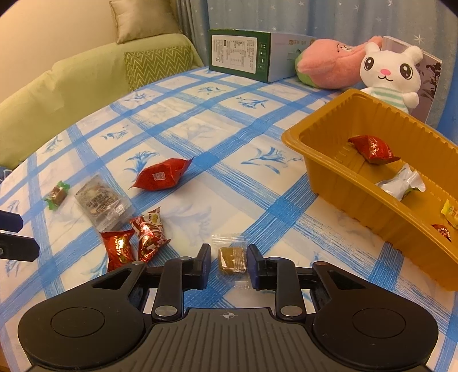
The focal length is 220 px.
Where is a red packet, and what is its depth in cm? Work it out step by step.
Position in the image: (161, 176)
Edges: (158, 163), (167, 188)
Apparent size = √((167 − 158)² + (188 − 163)²) = 27 px
Actual size ≈ 2.7 cm
Distance from the camera = focal length × actual size / apparent size = 220 × 2.7 / 27 = 22.0 cm
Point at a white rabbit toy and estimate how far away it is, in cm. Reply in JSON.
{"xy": [390, 75], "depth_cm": 23.6}
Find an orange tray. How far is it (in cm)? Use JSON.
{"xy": [341, 174], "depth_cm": 14.4}
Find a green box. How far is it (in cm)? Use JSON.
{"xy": [263, 56], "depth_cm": 40.5}
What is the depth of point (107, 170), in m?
0.256
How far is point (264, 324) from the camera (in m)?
0.052
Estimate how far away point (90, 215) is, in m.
0.182
